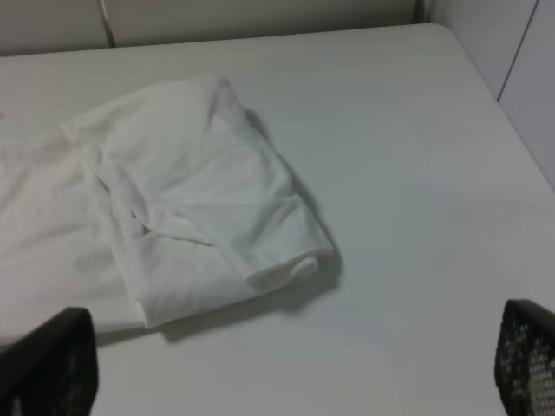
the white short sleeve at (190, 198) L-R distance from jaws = Left by 74 millimeters.
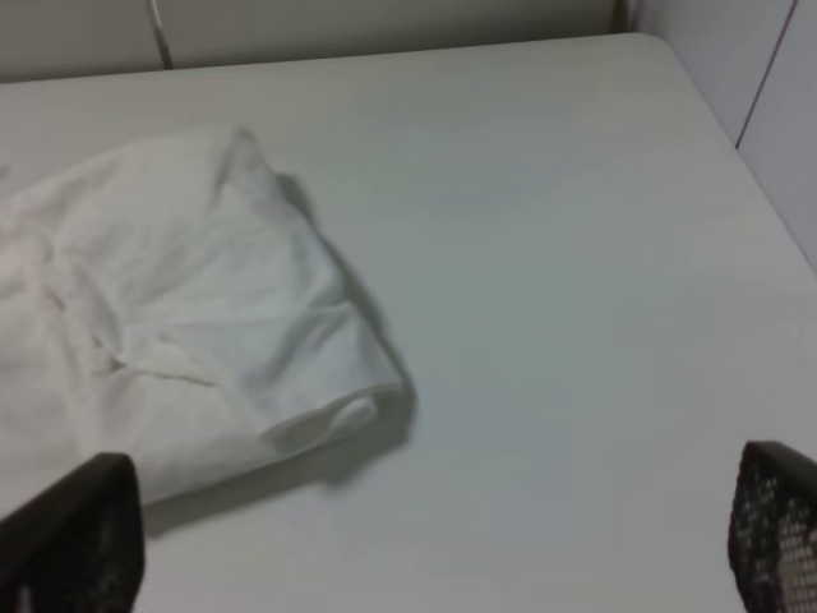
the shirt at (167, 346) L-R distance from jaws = Left by 132 millimeters.
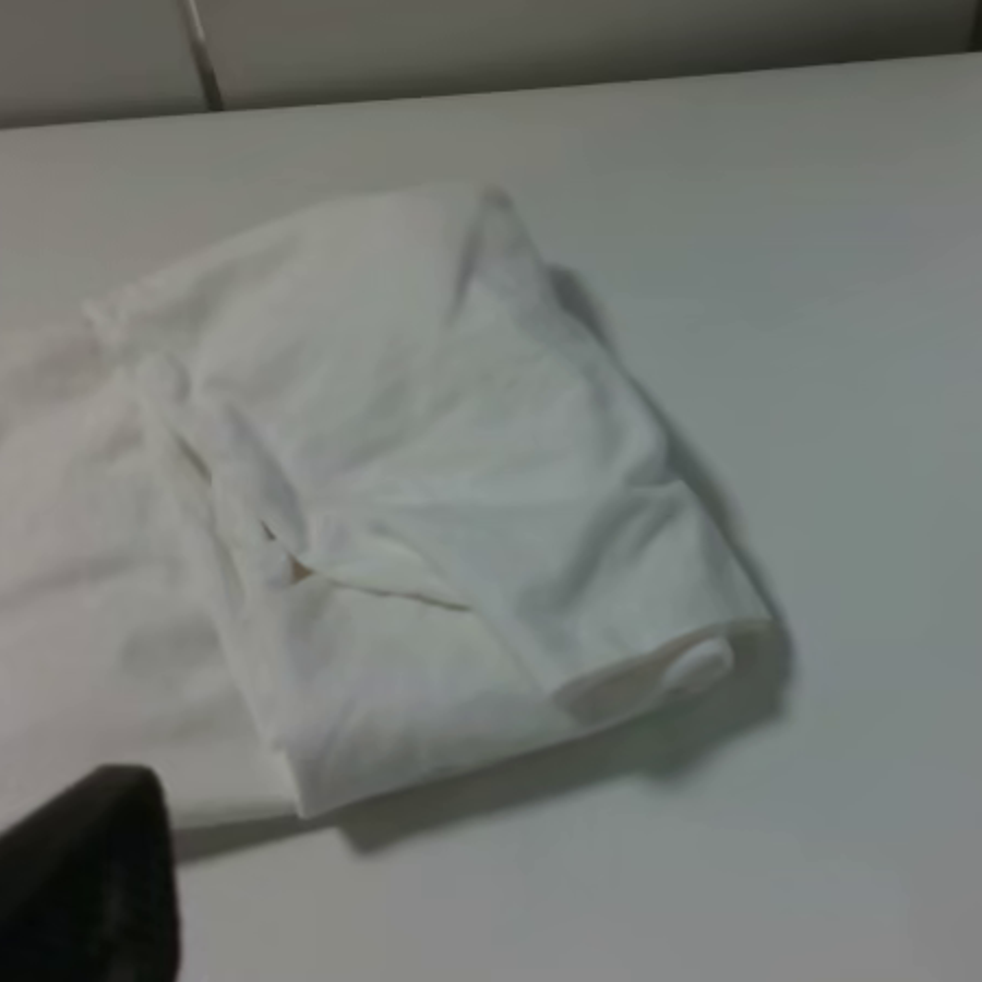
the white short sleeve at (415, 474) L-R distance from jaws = Left by 72 millimeters.
